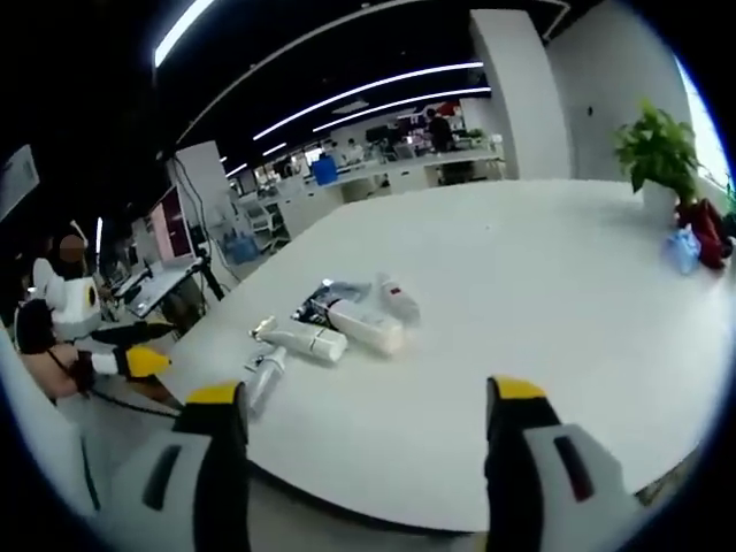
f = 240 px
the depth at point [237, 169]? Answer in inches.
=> 185.8 inches
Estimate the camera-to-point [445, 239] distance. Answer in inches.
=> 21.5 inches
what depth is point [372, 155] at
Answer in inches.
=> 203.2 inches
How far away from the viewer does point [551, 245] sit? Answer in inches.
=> 15.3 inches
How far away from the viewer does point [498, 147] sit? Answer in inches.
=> 145.3 inches
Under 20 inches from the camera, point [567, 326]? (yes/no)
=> yes
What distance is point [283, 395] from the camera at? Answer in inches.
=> 11.0 inches
